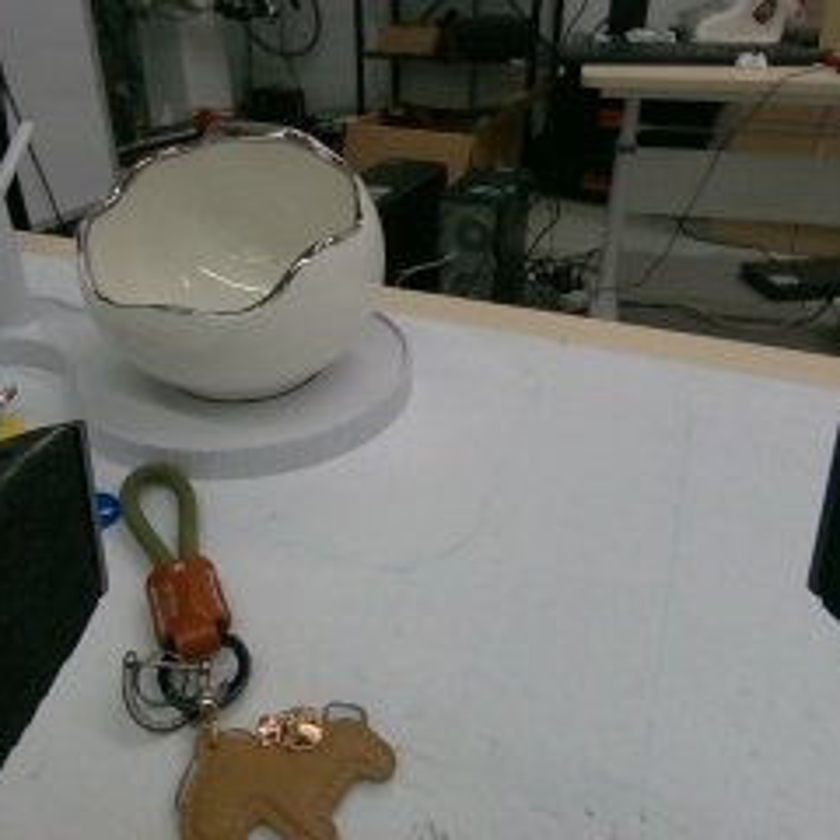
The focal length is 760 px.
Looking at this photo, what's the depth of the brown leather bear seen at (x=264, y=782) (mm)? approx. 200 mm
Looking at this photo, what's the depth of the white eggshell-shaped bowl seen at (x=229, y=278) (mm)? approx. 386 mm
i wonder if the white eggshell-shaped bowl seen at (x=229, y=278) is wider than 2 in yes
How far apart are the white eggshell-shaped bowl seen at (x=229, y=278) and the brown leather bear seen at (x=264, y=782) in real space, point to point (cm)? approx. 25.4 cm
